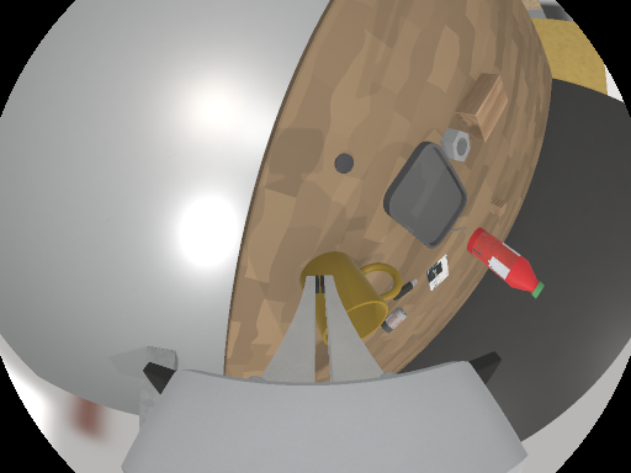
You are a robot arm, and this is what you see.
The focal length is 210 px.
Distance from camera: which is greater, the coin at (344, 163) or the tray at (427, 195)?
the tray
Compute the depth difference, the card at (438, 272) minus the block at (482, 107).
about 20cm
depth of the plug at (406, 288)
about 33cm
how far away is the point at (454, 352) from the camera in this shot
about 56cm
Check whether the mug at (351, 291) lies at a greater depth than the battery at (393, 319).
no
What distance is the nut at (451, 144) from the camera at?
about 20cm
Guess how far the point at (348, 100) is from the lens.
about 16cm
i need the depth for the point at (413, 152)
about 21cm
